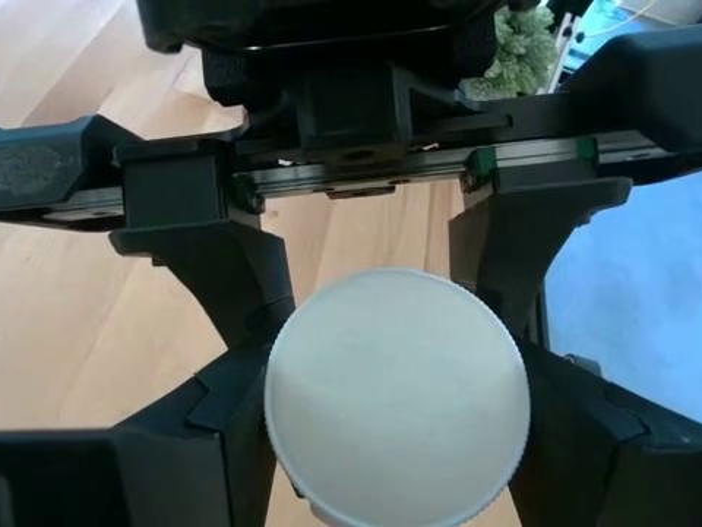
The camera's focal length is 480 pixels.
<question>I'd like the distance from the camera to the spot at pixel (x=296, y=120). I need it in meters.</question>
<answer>0.114 m</answer>
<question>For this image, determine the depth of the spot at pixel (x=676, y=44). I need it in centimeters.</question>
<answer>9.3 cm</answer>
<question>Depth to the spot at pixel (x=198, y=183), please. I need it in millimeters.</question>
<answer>114 mm</answer>
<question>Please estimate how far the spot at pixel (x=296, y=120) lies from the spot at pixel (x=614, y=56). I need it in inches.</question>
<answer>2.8 in</answer>
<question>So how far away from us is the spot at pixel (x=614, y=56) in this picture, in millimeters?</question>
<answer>101 mm</answer>
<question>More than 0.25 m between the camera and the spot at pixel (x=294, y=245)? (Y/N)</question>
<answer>Y</answer>
